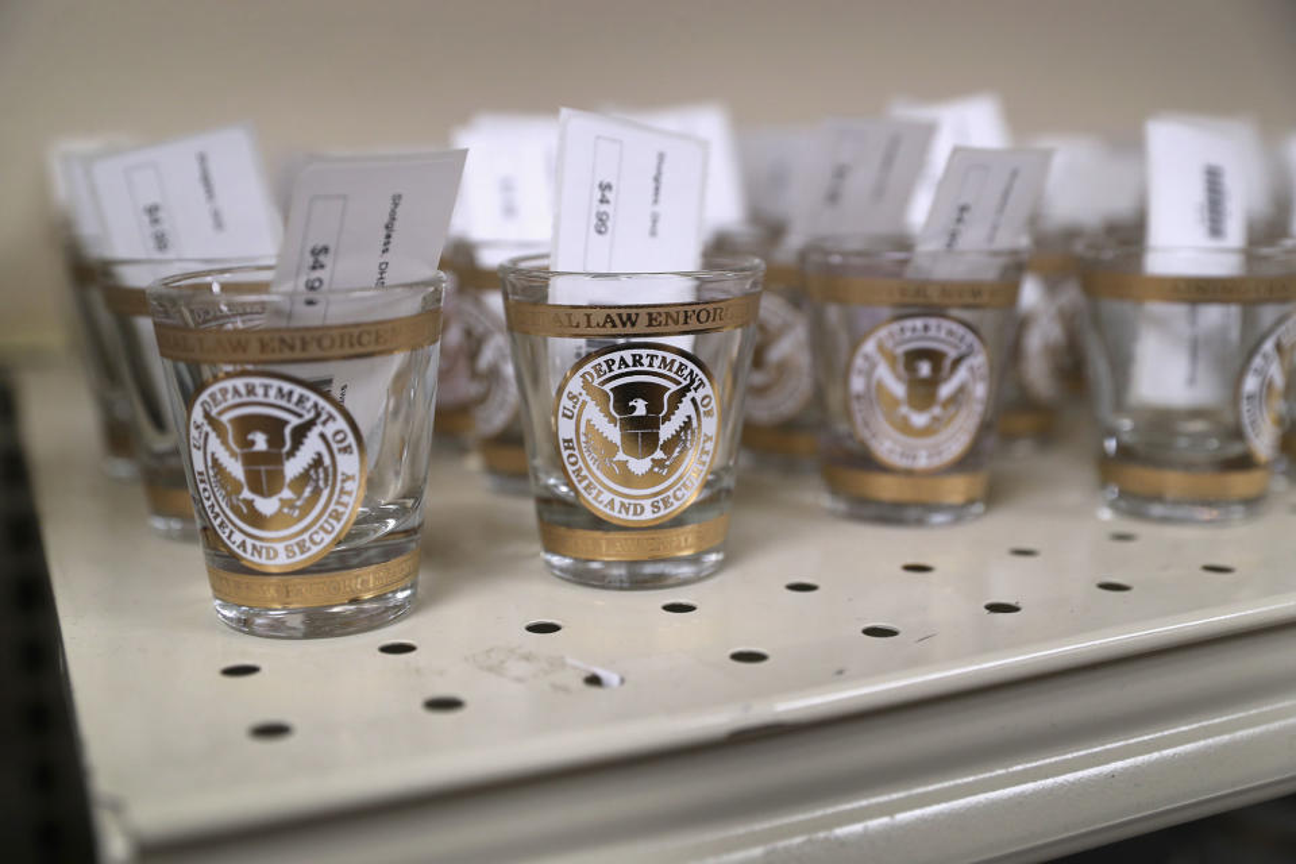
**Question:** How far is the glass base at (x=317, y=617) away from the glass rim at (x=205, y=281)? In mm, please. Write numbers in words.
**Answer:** sixty-two millimetres

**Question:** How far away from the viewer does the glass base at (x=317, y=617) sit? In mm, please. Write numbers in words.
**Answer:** three hundred thirteen millimetres

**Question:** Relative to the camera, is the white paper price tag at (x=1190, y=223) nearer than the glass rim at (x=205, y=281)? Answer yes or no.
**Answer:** no

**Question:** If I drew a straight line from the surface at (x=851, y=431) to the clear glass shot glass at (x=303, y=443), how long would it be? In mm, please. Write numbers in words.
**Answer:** one hundred twenty-two millimetres

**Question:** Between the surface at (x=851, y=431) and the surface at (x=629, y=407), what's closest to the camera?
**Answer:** the surface at (x=629, y=407)

